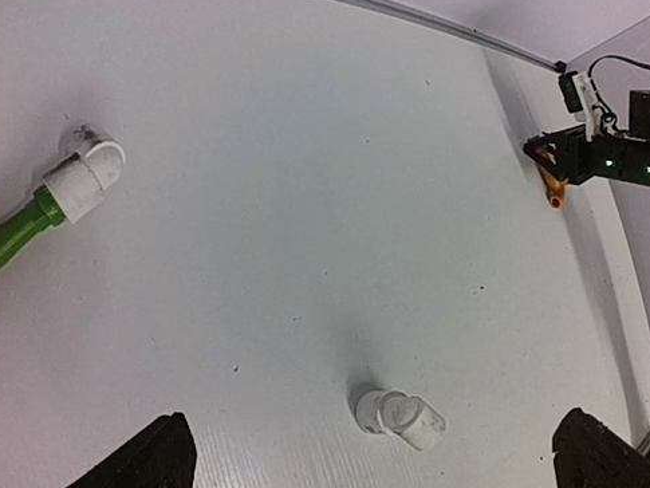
### To get the green faucet at 74,187 sliding away from the white fitting at 383,410, which side of it do I hit, right or left, camera view?
Right.

### If a robot asked for the rightmost of the white fitting at 383,410 and the green faucet at 74,187 picked the white fitting at 383,410, did it make a mistake?
No.

